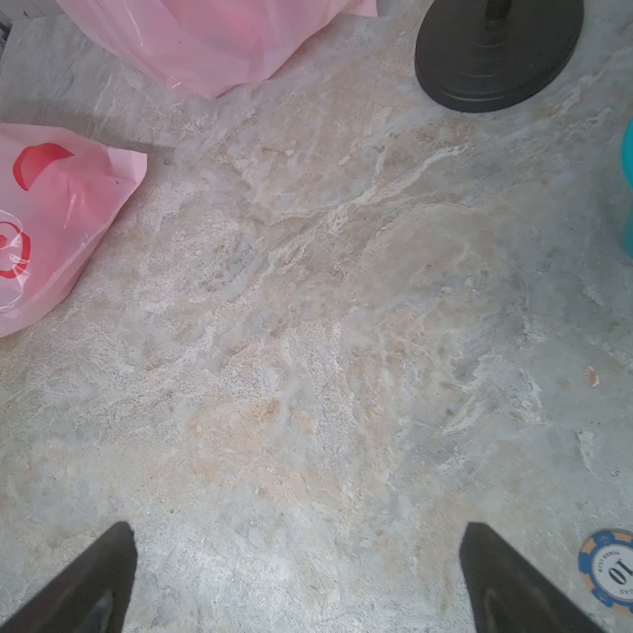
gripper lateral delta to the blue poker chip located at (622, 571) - right 7.4 inches
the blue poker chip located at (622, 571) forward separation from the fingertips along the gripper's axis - 2.6 inches
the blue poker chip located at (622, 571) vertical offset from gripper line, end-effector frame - down 4.8 inches
